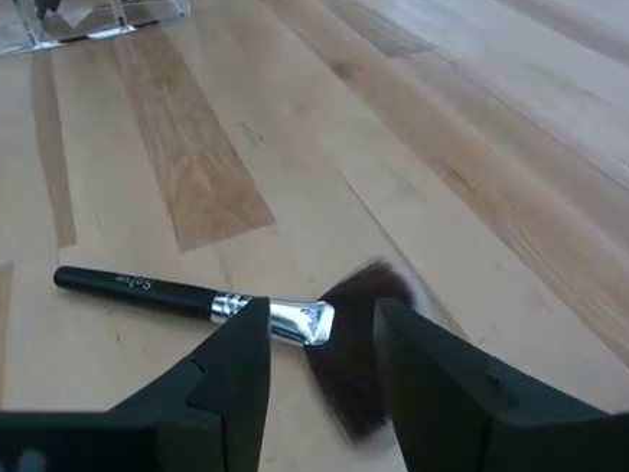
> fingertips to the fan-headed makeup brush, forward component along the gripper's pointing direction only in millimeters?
53 mm
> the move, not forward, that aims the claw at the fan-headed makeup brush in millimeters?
7 mm right, 36 mm down
